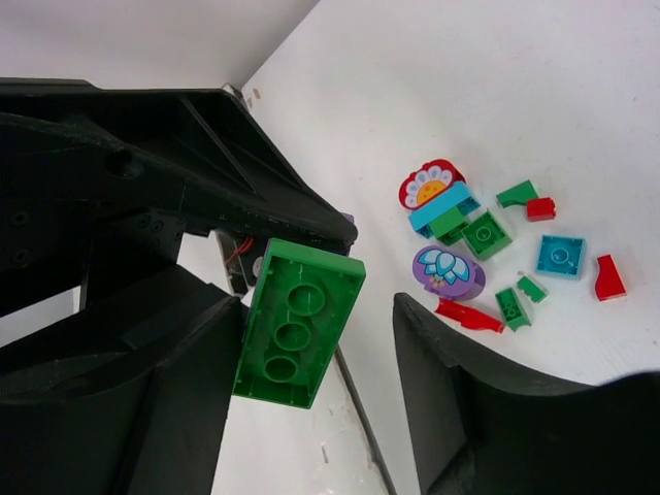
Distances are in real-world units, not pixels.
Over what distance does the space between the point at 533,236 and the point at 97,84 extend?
687mm

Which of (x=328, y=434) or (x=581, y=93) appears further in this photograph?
(x=328, y=434)

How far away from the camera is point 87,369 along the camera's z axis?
15.5 centimetres

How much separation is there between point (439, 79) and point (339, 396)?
374 mm

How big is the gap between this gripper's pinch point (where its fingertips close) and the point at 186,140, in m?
0.077

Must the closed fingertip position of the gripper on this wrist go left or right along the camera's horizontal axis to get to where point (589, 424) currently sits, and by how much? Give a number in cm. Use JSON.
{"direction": "right", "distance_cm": 3.0}

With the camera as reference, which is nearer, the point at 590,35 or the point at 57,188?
the point at 57,188

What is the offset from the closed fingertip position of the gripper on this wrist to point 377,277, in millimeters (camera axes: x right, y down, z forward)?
(56, 12, 306)

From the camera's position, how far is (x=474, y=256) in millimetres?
386

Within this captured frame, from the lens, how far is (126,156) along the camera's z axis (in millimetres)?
115

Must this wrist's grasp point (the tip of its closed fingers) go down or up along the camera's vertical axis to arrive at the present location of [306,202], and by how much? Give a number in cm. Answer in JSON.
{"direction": "up", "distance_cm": 3.7}

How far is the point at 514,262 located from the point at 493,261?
0.018 m

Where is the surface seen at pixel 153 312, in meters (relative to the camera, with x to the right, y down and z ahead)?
(-0.078, 0.027, 0.176)

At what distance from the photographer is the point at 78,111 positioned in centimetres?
11.8

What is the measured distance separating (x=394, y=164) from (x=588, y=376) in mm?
286

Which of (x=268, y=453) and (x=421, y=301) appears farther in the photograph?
(x=268, y=453)

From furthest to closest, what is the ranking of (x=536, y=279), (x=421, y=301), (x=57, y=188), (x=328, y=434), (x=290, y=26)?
(x=290, y=26)
(x=328, y=434)
(x=421, y=301)
(x=536, y=279)
(x=57, y=188)

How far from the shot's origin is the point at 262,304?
5.35 inches

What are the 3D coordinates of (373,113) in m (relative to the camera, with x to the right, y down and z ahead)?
(0.053, -0.172, 0.514)

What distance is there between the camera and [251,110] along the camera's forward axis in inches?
26.77

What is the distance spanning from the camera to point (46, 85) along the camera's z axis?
0.374 feet

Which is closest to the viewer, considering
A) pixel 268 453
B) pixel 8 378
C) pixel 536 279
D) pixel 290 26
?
pixel 8 378

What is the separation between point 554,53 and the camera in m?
0.391

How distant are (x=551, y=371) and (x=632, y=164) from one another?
18.3 centimetres

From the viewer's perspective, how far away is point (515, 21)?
424 mm

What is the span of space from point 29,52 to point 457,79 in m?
0.603

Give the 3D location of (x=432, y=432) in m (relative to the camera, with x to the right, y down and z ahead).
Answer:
(0.021, 0.039, 0.086)
